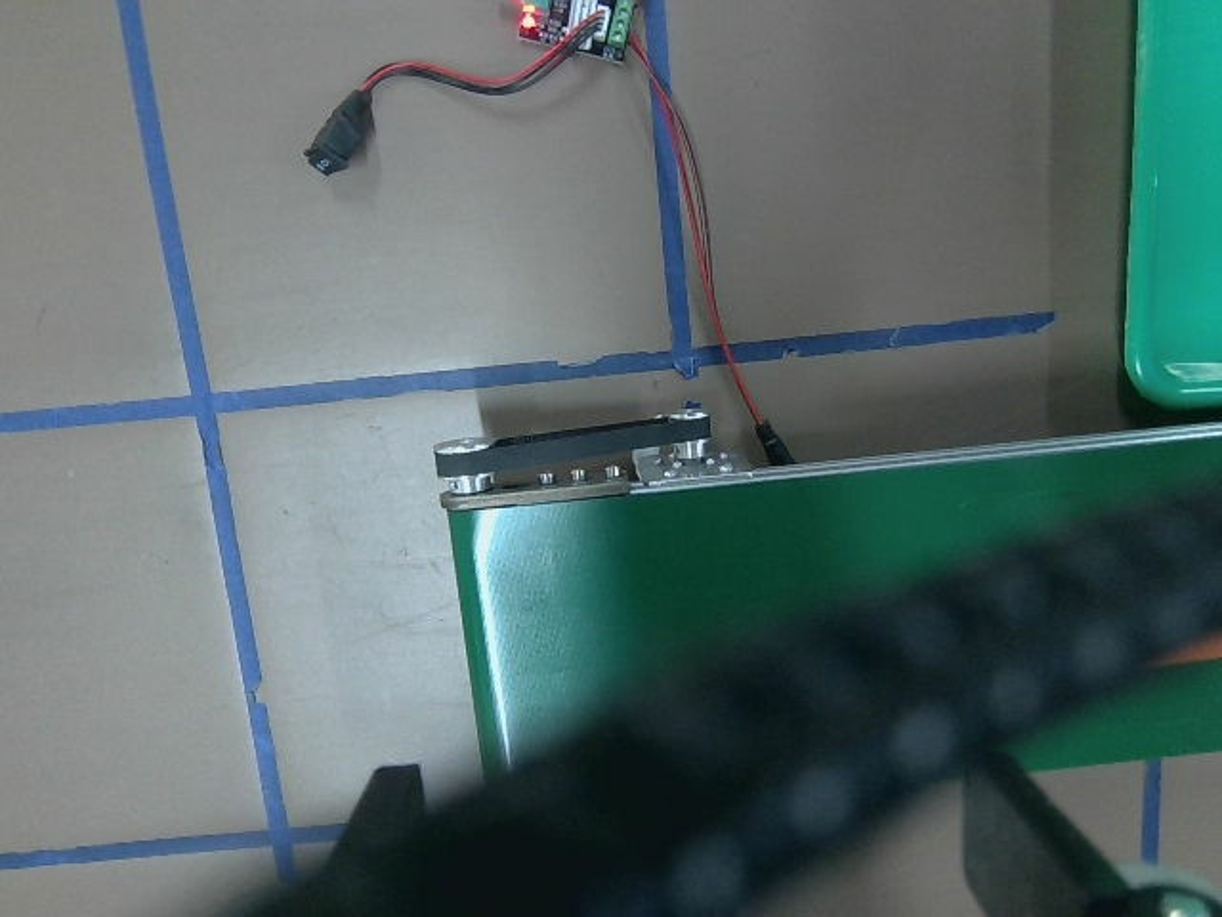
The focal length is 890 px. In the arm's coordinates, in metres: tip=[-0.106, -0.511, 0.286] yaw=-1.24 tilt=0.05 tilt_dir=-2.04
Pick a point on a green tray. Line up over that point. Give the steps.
Green tray: at (1173, 333)
Spot straight below the gripper: (632, 521)
Offset right in the image ≈ 0.270 m
Offset up in the image ≈ 0.075 m
Image right, in the arm's axes = (cos(yaw), sin(yaw)) = (cos(-1.24), sin(-1.24)) = (0.325, -0.946)
Image up, in the arm's axes = (-sin(yaw), cos(yaw)) = (0.946, 0.325)
Move = offset right × image right + offset up × image up = 0.270 × (0.325, -0.946) + 0.075 × (0.946, 0.325) = (0.159, -0.231) m
New position = tip + move = (-0.106, -0.511) + (0.159, -0.231) = (0.053, -0.742) m
Length of the move = √(0.159² + (-0.231)²) = 0.280 m
Lined up to begin with (within 0.02 m)? 0.280 ≥ 0.02, so no
